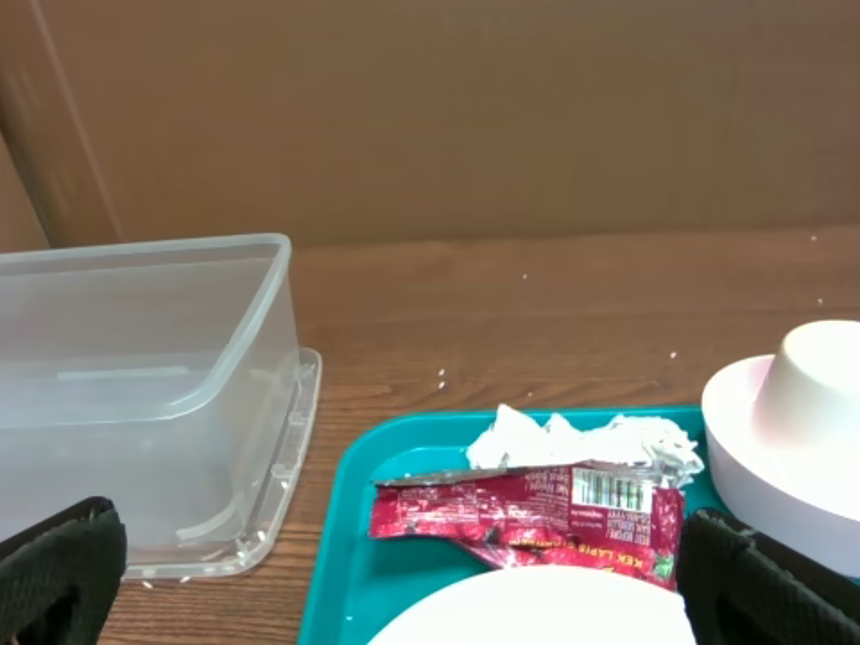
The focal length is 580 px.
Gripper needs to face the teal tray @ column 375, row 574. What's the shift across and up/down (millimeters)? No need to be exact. left by 13 and down by 157
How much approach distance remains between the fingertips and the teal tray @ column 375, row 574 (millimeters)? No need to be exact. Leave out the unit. 126
